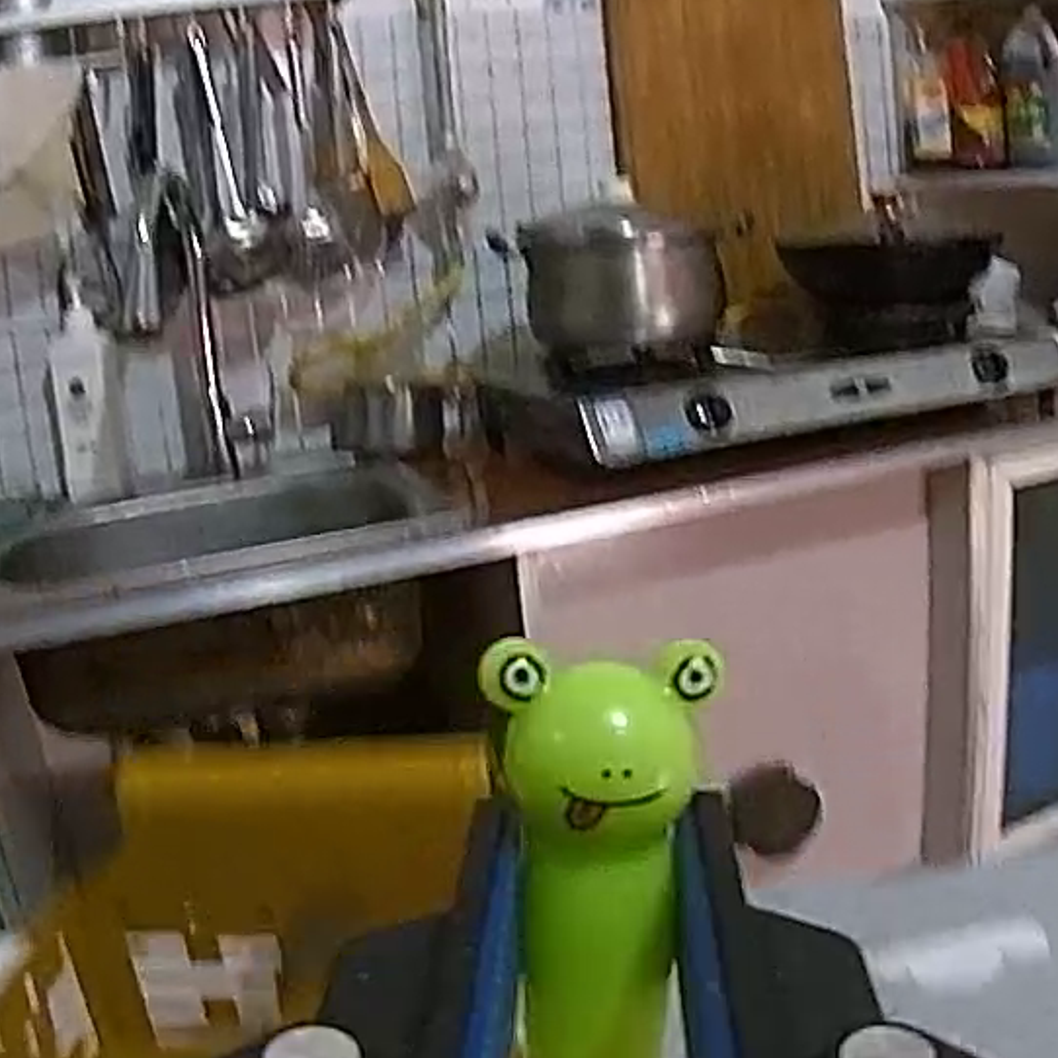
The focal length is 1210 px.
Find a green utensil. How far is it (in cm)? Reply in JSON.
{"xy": [602, 734], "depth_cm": 10.7}
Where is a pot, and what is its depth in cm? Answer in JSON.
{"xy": [623, 276], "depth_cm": 136.9}
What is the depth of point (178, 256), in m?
1.434
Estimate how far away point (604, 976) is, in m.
0.104
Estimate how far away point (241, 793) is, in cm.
30.6
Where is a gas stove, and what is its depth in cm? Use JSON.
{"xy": [611, 418], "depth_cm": 127.1}
